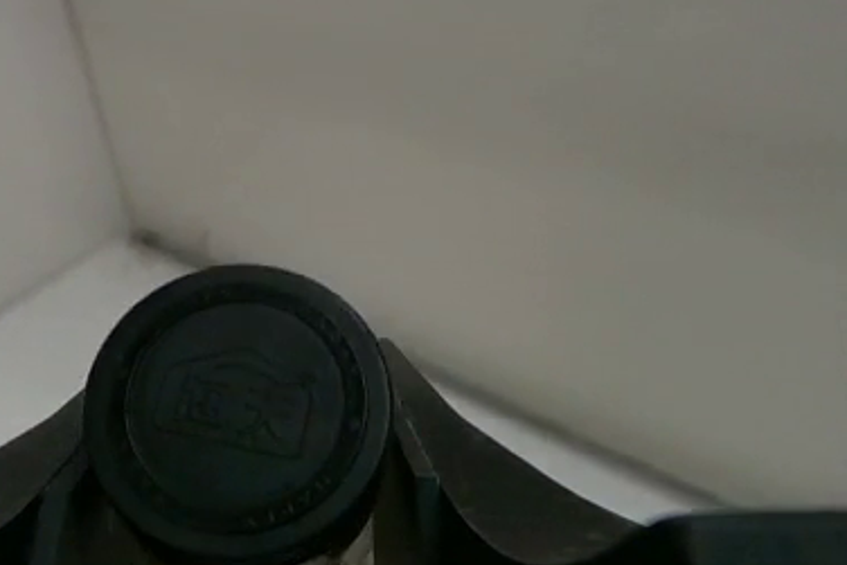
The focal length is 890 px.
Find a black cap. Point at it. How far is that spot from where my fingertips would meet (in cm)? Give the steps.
Where the fingertips would meet: at (268, 360), depth ≈ 14.9 cm
Black cap: at (237, 395), depth ≈ 9.9 cm
Ahead = object depth − fingertip depth = 9.9 − 14.9 = -5.0 cm
Right of the fingertips ≈ -0.2 cm
Down from the fingertips ≈ -0.2 cm
Total distance = √(ahead² + right² + down²) = √((-5.0)² + (-0.2)² + (-0.2)²) = 5.0 cm
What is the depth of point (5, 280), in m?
0.893
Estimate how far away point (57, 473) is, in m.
0.090
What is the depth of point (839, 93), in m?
0.455
